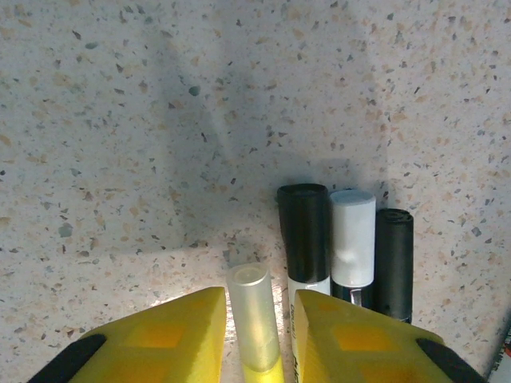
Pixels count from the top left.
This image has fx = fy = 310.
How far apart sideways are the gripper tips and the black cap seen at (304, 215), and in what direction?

0.5 inches to the right

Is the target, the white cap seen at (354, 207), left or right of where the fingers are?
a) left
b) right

b) right

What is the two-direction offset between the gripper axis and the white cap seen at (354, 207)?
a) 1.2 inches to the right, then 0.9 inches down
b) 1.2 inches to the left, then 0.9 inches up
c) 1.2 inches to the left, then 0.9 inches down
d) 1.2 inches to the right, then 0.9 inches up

d) 1.2 inches to the right, then 0.9 inches up

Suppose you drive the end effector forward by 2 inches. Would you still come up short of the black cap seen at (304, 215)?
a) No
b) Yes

a) No

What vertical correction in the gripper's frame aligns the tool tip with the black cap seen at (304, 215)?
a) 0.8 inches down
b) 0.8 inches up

b) 0.8 inches up

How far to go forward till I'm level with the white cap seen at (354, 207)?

0.7 inches

